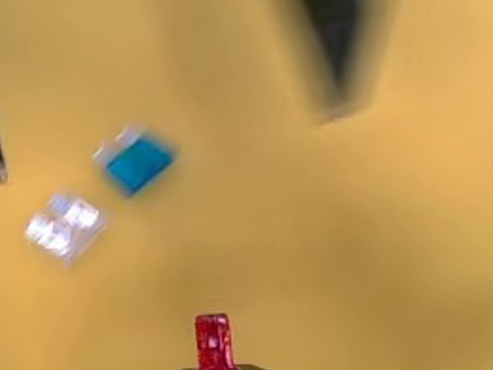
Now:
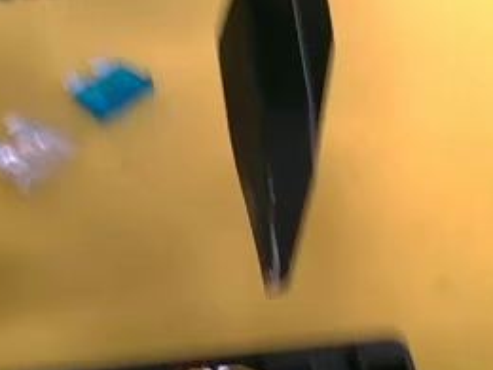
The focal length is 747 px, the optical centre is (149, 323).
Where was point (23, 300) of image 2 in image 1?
out of view
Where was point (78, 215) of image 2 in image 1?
[113, 291]
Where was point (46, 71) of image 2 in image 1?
[79, 144]
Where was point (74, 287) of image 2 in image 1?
[113, 361]
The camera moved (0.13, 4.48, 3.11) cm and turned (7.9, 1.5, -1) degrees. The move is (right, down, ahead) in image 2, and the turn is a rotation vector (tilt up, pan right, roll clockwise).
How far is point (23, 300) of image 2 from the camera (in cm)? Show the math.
Match in image 1: out of view, so can't triangulate
Estimated depth ≈ 16.3 cm
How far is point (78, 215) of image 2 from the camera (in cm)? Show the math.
Match in image 1: (113, 291)
Lens distortion: small
Without the rotation = (113, 291) rotated by (-7.9, -1.5, 1) degrees = (93, 393)
Shift in y = 393 - 215 = 178 px
Pixels from centre = 393 - 323 = 70 px
Depth = (focal length × move down - pixels from centre × move ahead) / shift = (747 × 4.48 - 70 × 3.11) / 178 = (3346.56 - 217.7) / 178 = 3128.86 / 178 = 17.6 cm
